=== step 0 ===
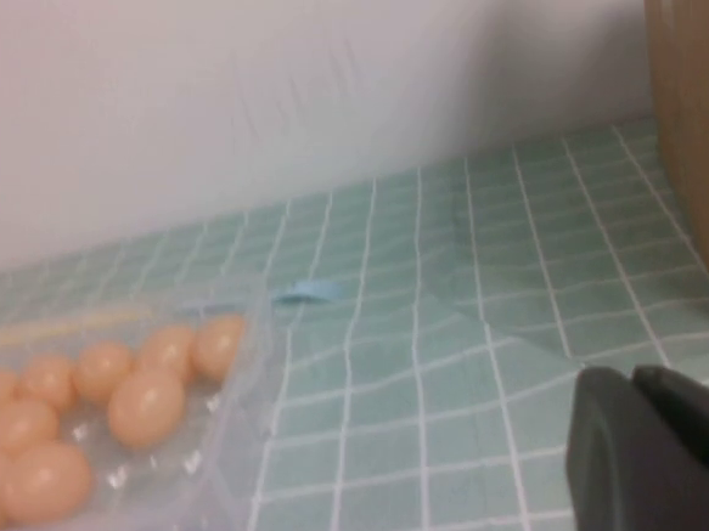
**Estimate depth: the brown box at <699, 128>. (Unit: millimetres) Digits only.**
400

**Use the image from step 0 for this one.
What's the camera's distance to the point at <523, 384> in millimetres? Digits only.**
404

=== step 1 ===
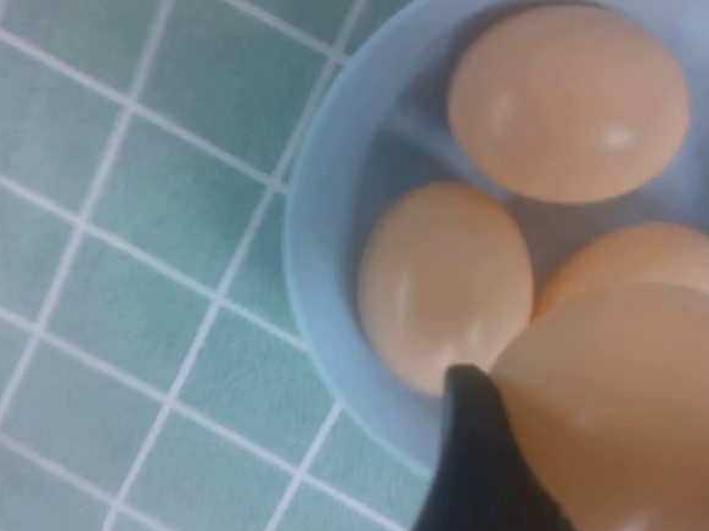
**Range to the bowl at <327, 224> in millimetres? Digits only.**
185

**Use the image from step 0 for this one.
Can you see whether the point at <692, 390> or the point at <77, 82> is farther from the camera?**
point at <77, 82>

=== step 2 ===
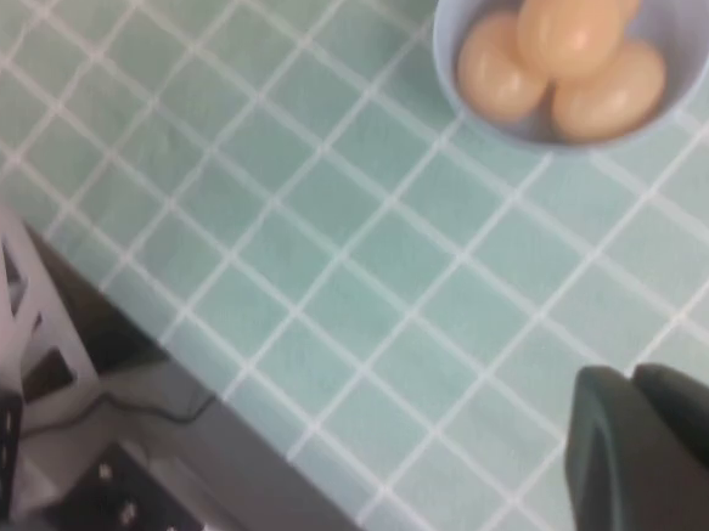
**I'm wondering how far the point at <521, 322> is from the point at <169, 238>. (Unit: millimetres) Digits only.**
195

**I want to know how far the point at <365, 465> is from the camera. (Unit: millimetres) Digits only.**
369

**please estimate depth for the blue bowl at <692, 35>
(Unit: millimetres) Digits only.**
338

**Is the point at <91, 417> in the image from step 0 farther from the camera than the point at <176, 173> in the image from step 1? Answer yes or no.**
Yes

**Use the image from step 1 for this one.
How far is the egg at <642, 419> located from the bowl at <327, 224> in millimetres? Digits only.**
101

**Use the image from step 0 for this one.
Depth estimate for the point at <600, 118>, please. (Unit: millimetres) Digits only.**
679

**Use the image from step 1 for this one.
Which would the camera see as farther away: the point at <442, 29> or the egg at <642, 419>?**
point at <442, 29>

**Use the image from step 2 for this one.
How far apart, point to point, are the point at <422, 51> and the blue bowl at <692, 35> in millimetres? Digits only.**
128

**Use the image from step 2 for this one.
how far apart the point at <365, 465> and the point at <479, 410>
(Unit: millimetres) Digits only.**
64

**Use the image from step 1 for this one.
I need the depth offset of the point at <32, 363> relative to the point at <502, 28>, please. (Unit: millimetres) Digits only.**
75

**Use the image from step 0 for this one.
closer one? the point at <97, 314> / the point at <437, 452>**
point at <437, 452>

